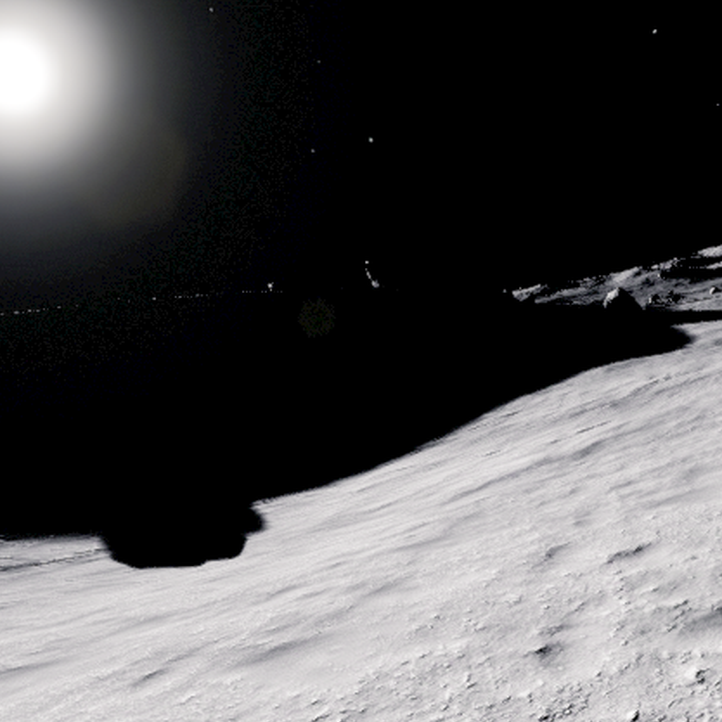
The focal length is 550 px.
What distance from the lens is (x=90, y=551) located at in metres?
18.1

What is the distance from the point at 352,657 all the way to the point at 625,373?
30198mm

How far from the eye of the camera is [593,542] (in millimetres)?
6630

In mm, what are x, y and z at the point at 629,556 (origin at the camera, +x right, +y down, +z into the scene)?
(2917, 2134, 5708)

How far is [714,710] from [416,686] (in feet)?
6.64

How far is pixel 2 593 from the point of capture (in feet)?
44.6

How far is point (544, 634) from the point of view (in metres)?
4.39

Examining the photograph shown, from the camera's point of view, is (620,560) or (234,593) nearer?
(620,560)

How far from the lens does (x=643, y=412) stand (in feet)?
59.0

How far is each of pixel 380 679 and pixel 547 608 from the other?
1.70 m

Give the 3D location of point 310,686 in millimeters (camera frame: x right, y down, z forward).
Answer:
(-401, 2731, 4544)

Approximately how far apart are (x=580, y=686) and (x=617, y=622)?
0.98 meters

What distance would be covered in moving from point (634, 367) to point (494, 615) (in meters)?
31.6

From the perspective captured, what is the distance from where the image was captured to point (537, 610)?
4.94 m

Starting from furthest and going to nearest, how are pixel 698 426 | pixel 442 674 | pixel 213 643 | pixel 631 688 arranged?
pixel 698 426
pixel 213 643
pixel 442 674
pixel 631 688

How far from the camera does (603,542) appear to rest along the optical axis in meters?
6.50

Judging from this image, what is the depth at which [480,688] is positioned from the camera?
379cm

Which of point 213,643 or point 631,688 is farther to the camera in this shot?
point 213,643

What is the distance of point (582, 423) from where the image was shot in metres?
20.0

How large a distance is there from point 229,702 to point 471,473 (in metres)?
13.1

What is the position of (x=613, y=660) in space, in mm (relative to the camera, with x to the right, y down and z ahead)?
(1771, 2100, 3657)

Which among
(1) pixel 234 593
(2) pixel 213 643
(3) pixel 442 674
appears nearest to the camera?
(3) pixel 442 674

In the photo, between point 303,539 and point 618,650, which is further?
point 303,539
